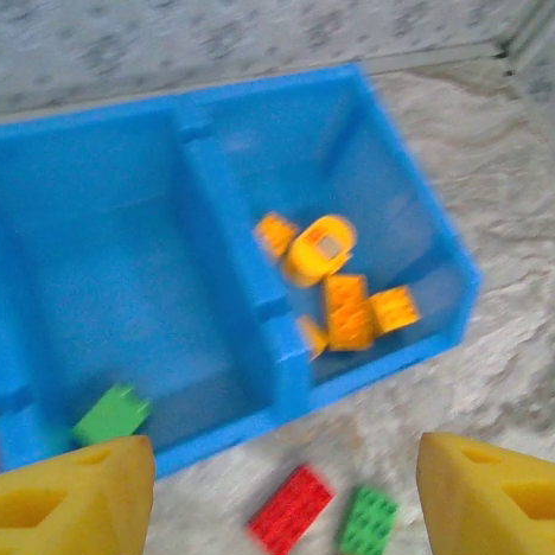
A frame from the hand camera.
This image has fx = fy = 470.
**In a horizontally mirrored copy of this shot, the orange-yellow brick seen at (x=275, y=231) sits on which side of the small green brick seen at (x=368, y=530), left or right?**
Right.

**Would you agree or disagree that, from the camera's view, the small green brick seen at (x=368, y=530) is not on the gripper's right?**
Disagree.

